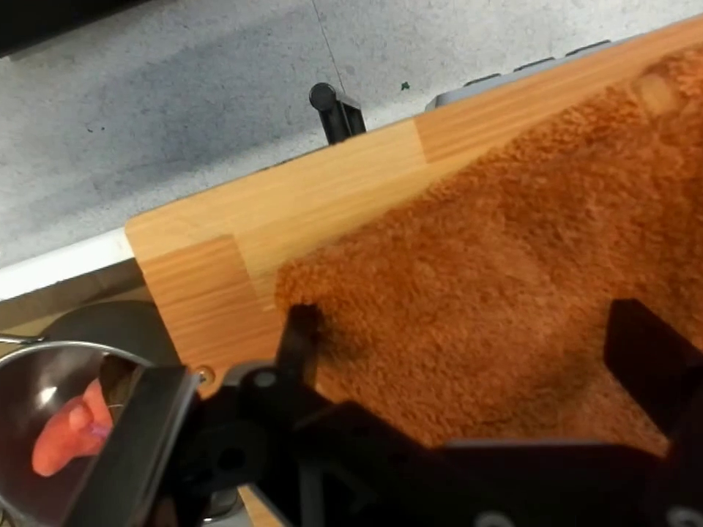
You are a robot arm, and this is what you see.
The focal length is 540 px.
Give me the range from the camera to the folded orange towel at 529,241. Tell me briefly. Answer: Close to 0.158 metres.
How far is pixel 74,353 beyond pixel 649,178 as seen from the camera? Tell me briefly. Answer: I'd say 0.127 metres.
For the log: distance between pixel 656,38 and the pink toy at 70,434? Tell me briefly. Answer: It's about 0.308 metres.
Compute the depth of pixel 428,479 in camera coordinates. Tell me briefly. Answer: It's about 0.076 metres away.
Range to the pink toy at 70,434? Tell me briefly. Answer: Somewhere near 0.281 metres.
How far away does pixel 656,38 sit from the point where this was shot? Tell me briefly. Answer: About 0.160 metres.
What distance is there between pixel 237,472 and the folded orange towel at 529,241? Tell me briefly. Answer: Around 0.102 metres, point to point.
